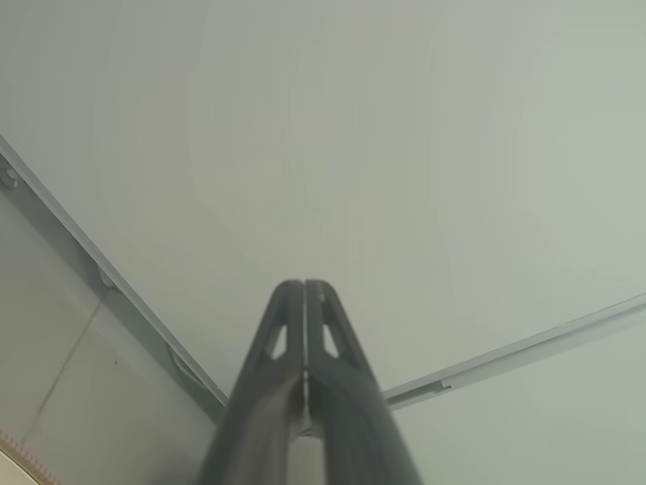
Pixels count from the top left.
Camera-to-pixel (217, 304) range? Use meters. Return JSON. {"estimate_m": 0.887}
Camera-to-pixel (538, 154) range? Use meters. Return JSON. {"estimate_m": 0.767}
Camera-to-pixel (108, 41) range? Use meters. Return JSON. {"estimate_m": 0.650}
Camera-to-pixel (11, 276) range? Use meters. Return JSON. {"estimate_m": 0.715}
